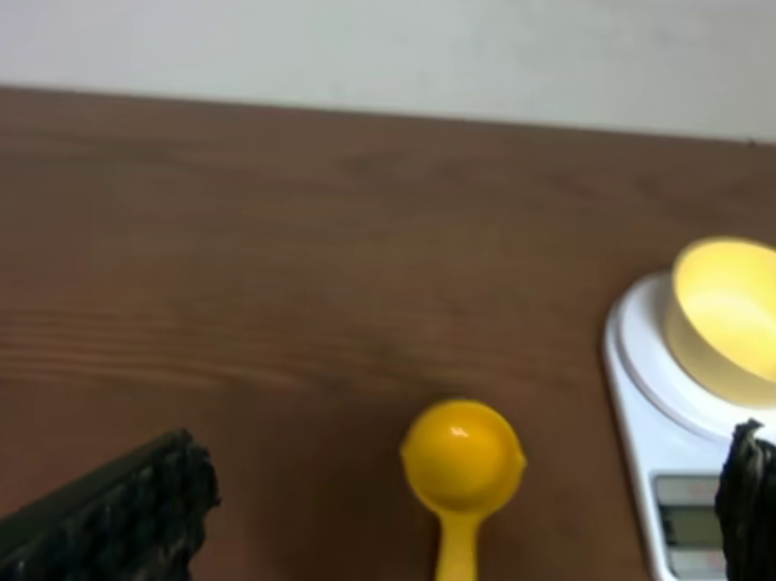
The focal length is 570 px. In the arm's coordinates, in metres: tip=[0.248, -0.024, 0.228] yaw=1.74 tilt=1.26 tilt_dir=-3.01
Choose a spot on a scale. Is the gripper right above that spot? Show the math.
Scale: pixel (677, 421)
Where the gripper would land: below the picture
Gap right in the picture ≈ 0.157 m
Gap up in the picture ≈ 0.145 m
Picture right, in the arm's axes = (cos(yaw), sin(yaw)) = (cos(1.74), sin(1.74)) = (-0.168, 0.986)
Picture up, in the arm's axes = (-sin(yaw), cos(yaw)) = (-0.986, -0.168)
Move = gap right · picture right + gap up · picture up = 0.157 · (-0.168, 0.986) + 0.145 · (-0.986, -0.168) = (-0.169, 0.130) m
Goal = tip + move = (0.248, -0.024) + (-0.169, 0.130) = (0.079, 0.106) m
Length of the move = √((-0.169)² + 0.130²) = 0.213 m
Lined up (within 0.02 m)? 0.213 ≥ 0.02, so no
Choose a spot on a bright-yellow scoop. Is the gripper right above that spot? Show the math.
Bright-yellow scoop: pixel (462, 457)
Where the gripper would land: below the picture
Gap right in the picture ≈ 0.023 m
Gap up in the picture ≈ 0.118 m
Picture right, in the arm's axes = (cos(yaw), sin(yaw)) = (cos(1.74), sin(1.74)) = (-0.168, 0.986)
Picture up, in the arm's axes = (-sin(yaw), cos(yaw)) = (-0.986, -0.168)
Move = gap right · picture right + gap up · picture up = 0.023 · (-0.168, 0.986) + 0.118 · (-0.986, -0.168) = (-0.120, 0.003) m
Goal = tip + move = (0.248, -0.024) + (-0.120, 0.003) = (0.128, -0.021) m
Length of the move = √((-0.120)² + 0.003²) = 0.120 m
Lined up (within 0.02 m)? 0.120 ≥ 0.02, so no
